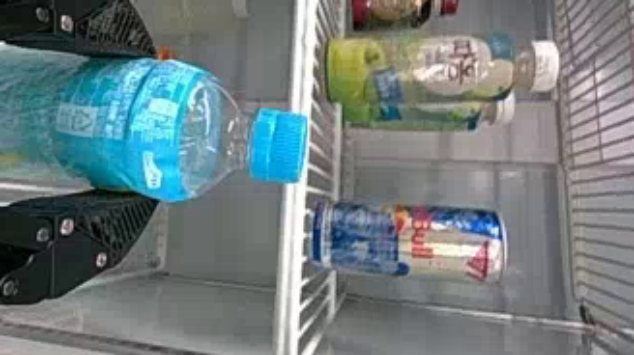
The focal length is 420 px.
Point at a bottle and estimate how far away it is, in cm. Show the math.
Position in the image: (128, 124)
Edge pixels: (116, 187), (128, 61)
Size in pixels = sqrt((128 - 116)**2 + (187 - 61)**2) = 127 px
Real size ~ 5.1 cm
Distance from the camera = focal length * real size / size in pixels = 420 * 5.1 / 127 = 16.9 cm
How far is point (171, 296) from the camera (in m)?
0.51
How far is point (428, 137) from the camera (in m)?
0.58
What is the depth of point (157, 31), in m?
0.56
